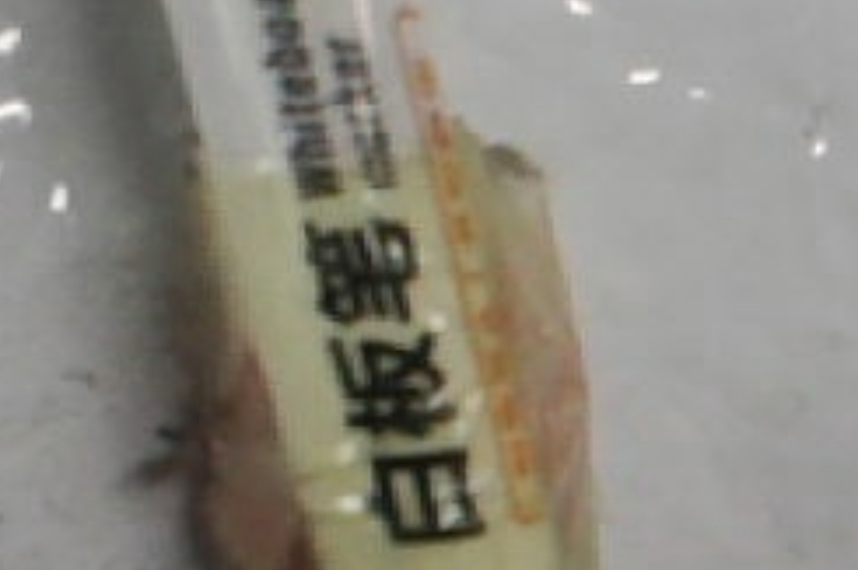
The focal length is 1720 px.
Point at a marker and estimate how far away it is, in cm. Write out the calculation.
Position in the image: (362, 288)
Edges: (265, 374), (510, 314)
Apparent span = sqrt((510 - 265)^2 + (374 - 314)^2) = 252 px
Physical span: about 1.6 cm
Depth = focal length * physical span / apparent span = 1720 * 1.6 / 252 = 10.9 cm
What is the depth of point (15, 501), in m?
0.12
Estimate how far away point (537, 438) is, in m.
0.11
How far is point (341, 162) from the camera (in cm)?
10.1
